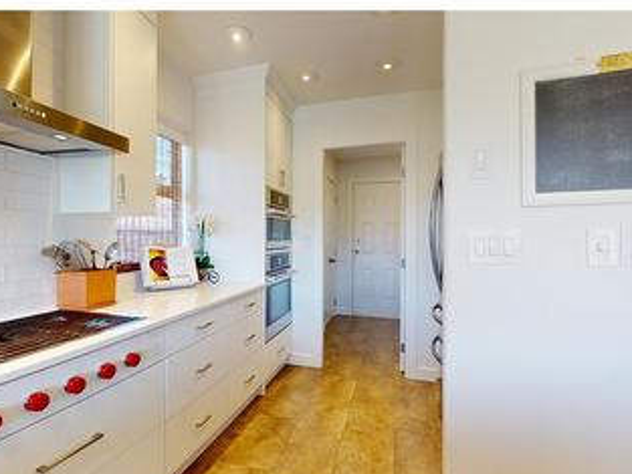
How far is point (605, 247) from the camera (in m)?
1.32
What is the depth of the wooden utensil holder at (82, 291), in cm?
185.4
